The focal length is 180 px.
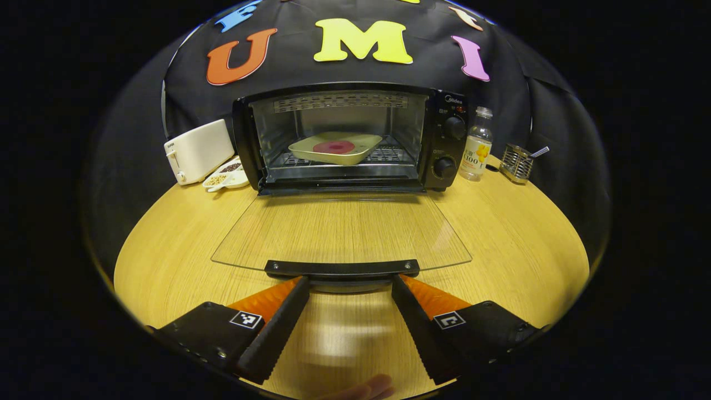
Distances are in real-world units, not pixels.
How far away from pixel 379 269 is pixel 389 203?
142 mm

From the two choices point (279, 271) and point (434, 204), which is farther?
point (434, 204)

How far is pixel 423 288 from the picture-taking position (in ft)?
0.36

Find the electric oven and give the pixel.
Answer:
[355,136]

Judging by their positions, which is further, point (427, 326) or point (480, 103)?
point (480, 103)

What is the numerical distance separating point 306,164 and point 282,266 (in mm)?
201

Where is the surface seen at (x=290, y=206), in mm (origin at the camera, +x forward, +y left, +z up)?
(264, 98, -4)

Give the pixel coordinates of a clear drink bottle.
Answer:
(476, 144)

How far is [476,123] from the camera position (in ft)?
0.84

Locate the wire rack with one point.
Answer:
(389,154)

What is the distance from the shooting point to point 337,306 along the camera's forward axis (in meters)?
0.14

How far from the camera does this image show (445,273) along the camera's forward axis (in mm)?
159

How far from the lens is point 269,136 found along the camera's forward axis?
25.6 centimetres

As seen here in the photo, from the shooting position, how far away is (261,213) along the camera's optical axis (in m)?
0.25

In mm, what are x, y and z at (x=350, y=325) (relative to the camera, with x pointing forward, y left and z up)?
(119, 3, -119)

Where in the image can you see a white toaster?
(198, 150)

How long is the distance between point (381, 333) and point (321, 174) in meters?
0.25

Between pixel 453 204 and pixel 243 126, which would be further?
pixel 453 204

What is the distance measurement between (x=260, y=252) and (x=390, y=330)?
17.3 centimetres

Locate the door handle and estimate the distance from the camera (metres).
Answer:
(342, 269), 0.144 metres

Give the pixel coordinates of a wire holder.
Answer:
(517, 163)

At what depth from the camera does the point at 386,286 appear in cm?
15.3

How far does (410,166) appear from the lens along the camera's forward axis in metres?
0.26
